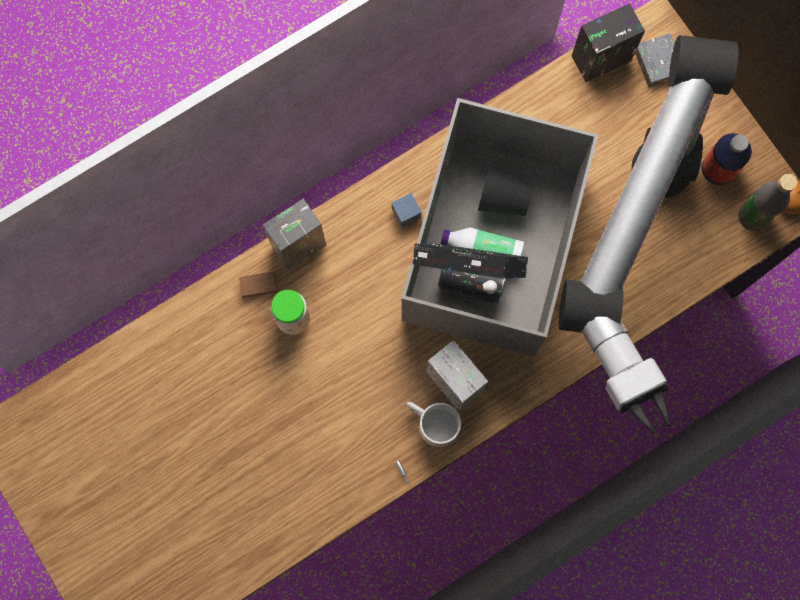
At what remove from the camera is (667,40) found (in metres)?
2.53

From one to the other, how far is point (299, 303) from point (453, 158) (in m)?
0.44

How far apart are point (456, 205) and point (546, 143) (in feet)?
0.72

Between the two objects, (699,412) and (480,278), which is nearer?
(480,278)

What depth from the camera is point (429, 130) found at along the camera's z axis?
10.891 feet

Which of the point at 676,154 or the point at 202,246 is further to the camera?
the point at 202,246

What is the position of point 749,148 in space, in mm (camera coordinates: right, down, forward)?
(649, -281, 2392)

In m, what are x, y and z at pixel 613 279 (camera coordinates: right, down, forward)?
(0.366, -0.035, 2.210)

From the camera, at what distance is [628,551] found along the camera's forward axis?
3.11 m

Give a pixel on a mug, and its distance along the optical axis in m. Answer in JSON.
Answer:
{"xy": [437, 423], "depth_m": 2.409}

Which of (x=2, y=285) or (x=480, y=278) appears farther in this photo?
(x=2, y=285)

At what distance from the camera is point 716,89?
2197 millimetres

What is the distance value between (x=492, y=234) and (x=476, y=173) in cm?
14.5

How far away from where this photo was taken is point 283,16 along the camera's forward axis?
11.096ft

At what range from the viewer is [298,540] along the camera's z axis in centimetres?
237.1

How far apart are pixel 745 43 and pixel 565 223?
1.535 feet

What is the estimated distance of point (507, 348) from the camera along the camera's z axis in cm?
242.7

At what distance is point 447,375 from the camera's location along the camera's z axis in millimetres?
2285
